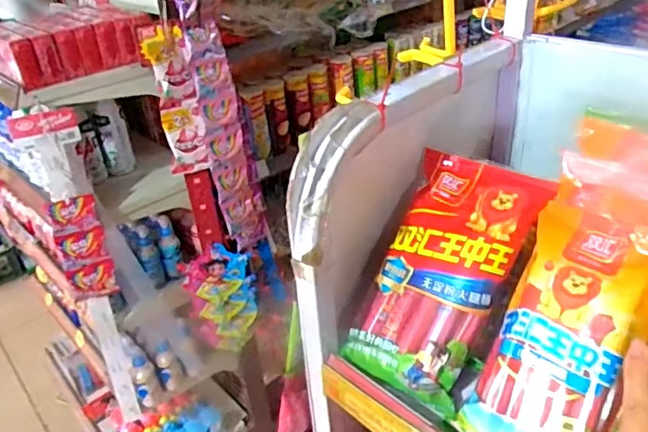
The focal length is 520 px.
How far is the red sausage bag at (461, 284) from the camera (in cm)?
41.9
